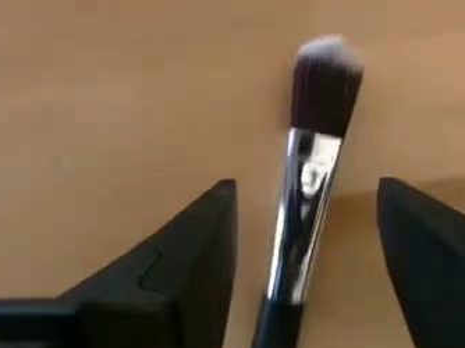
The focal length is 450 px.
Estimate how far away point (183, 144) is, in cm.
13.7
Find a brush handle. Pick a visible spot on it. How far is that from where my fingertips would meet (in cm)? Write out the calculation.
Where the fingertips would meet: at (317, 202), depth ~ 10.9 cm
Brush handle: at (280, 316), depth ~ 13.2 cm
Forward = object depth - fingertip depth = 13.2 - 10.9 = 2.3 cm
Right of the fingertips ~ -0.8 cm
Down from the fingertips ~ 3.8 cm
Straight-line distance = sqrt(forward**2 + right**2 + down**2) = sqrt(2.3**2 + (-0.8)**2 + 3.8**2) = 4.5 cm
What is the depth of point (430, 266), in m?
0.079
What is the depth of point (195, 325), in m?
0.066
